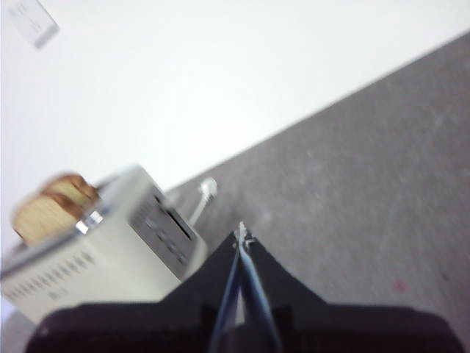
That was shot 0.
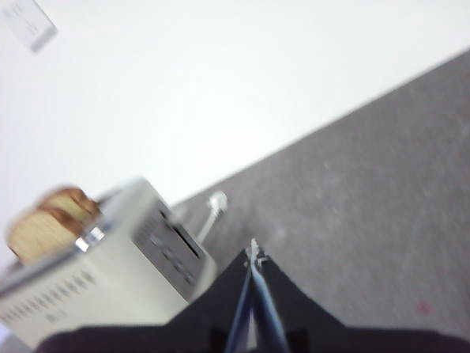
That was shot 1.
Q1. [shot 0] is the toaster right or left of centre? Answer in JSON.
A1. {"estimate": "left"}

